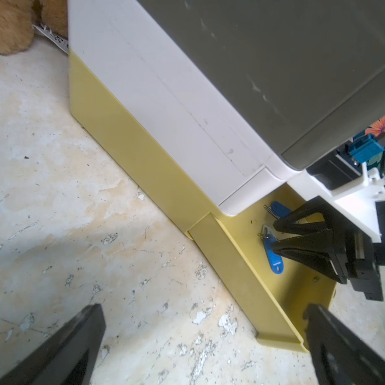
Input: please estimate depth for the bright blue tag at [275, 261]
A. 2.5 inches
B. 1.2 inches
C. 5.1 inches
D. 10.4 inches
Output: D
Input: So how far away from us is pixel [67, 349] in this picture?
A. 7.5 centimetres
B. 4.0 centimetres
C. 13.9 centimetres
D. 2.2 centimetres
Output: A
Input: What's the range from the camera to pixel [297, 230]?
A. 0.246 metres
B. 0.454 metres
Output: A
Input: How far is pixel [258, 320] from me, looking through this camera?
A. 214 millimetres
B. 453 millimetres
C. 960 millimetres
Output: A
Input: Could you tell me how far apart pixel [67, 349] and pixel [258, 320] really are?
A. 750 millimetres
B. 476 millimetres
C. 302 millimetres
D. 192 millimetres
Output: D
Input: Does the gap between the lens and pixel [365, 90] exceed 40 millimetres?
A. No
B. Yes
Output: B
